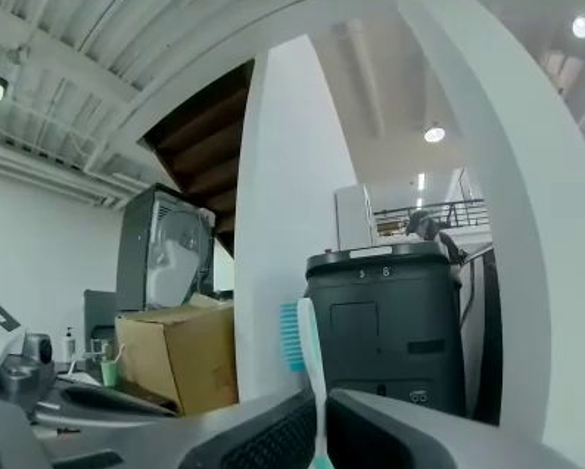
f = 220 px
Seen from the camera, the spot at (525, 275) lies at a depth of 30.2 cm.
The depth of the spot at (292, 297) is 101.3 cm.
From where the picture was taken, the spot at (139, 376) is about 68.2 cm away.
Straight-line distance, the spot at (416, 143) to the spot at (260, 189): 577.3 cm.
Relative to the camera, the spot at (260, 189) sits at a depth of 93.7 cm.
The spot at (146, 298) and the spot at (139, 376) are 63.7 cm apart.
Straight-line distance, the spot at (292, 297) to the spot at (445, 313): 66.1 cm.
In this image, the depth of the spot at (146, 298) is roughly 122.8 cm.
